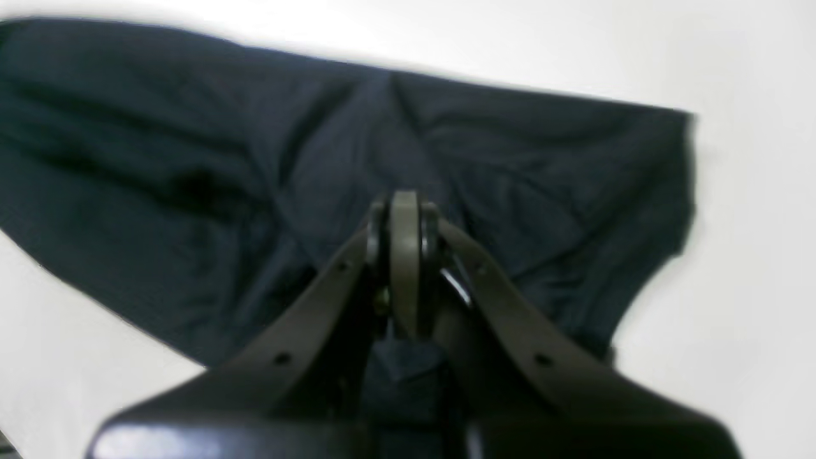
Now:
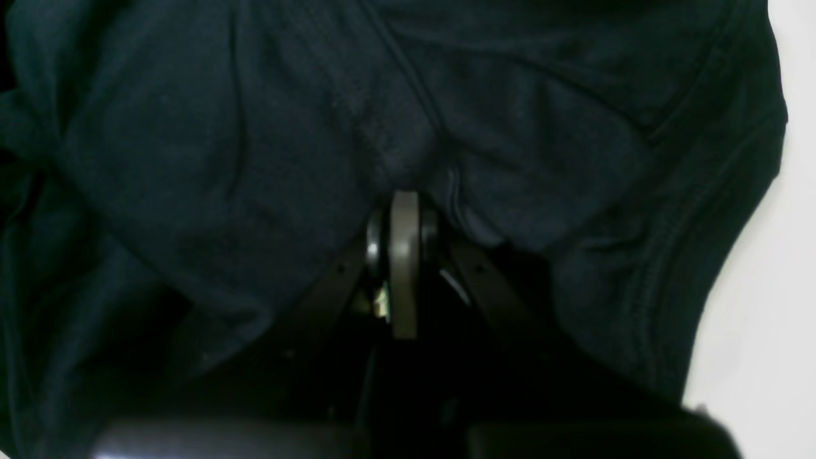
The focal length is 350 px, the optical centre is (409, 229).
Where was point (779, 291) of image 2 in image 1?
[650, 328]
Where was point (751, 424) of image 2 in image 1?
hidden
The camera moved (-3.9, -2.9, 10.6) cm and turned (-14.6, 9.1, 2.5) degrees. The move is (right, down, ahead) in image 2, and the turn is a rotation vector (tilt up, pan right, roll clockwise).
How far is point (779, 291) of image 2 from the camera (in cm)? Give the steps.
Match in image 1: (650, 328)
Lens distortion: small
Without the rotation = (650, 328) rotated by (14.6, -9.1, -2.5) degrees = (571, 224)
Parallax in x = 571 − 779 = -208 px
Pixels from centre = 571 − 409 = 162 px
Depth = (focal length × move right − pixels from centre × move ahead) ÷ parallax = (350 × (-3.9) − 162 × 10.6) ÷ (-208) = (-1365 − 1717.2) ÷ (-208) = -3082.2 ÷ (-208) = 14.8 cm
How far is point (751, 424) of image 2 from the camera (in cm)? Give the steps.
Match in image 1: hidden, so can't triangulate
Depth ≈ 14.9 cm
